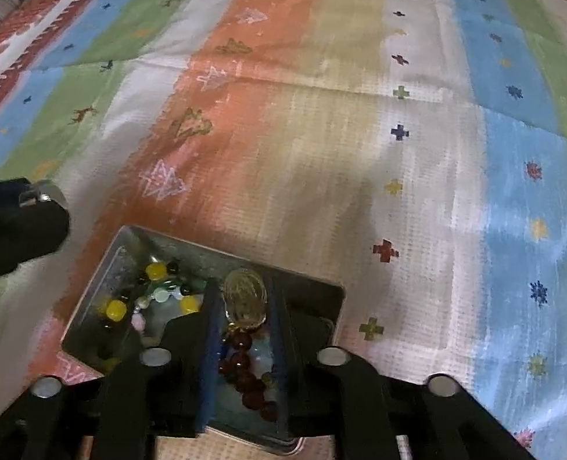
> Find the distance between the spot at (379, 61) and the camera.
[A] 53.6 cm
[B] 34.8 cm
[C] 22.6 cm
B
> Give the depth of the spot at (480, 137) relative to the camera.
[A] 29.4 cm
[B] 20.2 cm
A
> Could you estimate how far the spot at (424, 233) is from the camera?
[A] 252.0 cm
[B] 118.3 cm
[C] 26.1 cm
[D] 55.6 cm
C
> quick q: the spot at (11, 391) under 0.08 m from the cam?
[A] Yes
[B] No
B
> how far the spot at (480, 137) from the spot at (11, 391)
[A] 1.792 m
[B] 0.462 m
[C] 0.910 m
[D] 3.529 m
B
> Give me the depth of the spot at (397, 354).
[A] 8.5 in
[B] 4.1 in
A
